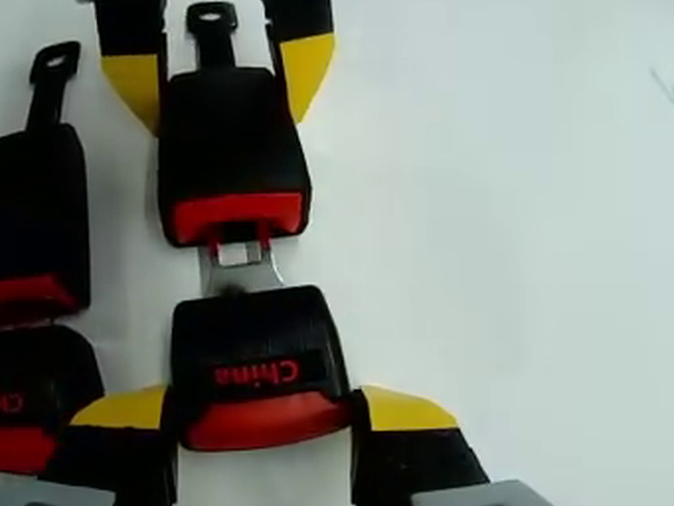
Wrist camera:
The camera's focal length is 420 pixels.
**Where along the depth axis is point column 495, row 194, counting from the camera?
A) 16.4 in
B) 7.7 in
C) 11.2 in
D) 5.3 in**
B)

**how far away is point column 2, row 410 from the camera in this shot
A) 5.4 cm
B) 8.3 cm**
B)

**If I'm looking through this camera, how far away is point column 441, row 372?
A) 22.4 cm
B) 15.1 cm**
B)

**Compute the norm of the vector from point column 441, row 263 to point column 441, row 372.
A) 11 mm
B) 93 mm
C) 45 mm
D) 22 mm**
C)

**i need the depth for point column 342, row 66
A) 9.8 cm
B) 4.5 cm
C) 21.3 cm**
C)

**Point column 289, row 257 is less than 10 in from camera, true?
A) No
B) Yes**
B)

